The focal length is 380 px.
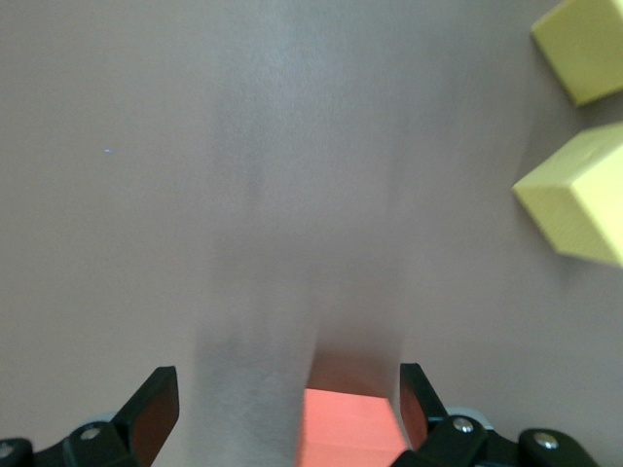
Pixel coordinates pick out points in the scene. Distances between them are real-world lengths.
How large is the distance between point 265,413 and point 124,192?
0.19 meters

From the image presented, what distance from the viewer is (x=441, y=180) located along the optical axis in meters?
0.27

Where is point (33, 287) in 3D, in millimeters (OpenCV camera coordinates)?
(-200, 38, 267)

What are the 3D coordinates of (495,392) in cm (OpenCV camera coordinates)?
(13.9, 12.0, 28.5)

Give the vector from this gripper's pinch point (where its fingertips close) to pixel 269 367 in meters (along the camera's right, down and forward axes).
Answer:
(-0.022, 0.038, 0.114)

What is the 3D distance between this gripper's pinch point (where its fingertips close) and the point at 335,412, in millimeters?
112

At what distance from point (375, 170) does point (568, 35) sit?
144 mm

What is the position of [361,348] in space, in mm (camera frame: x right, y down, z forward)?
(35, 84, 279)

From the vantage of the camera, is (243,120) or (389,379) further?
(389,379)

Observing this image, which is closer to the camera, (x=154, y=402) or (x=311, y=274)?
(x=154, y=402)

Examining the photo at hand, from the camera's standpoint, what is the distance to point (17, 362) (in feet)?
0.89

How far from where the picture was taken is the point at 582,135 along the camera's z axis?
25.4 centimetres

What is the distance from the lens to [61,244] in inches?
10.40

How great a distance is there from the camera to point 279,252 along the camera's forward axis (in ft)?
0.88

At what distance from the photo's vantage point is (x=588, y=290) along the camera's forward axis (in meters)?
0.28

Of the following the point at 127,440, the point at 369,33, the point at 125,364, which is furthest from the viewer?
the point at 125,364

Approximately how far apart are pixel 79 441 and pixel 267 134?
0.673 ft

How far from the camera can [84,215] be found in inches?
10.33

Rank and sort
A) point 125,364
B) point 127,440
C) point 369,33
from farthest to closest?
point 125,364, point 369,33, point 127,440

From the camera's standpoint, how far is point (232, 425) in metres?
0.28

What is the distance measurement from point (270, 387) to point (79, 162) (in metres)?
0.21

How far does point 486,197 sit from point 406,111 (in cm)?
8.4

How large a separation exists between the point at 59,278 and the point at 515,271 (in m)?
0.33

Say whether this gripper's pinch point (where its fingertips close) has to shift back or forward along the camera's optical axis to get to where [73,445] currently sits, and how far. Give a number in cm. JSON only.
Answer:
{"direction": "back", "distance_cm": 6.5}

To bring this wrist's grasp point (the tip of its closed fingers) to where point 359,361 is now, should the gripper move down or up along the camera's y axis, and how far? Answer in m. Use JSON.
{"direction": "down", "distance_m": 0.034}

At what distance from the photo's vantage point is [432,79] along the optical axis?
0.26 metres
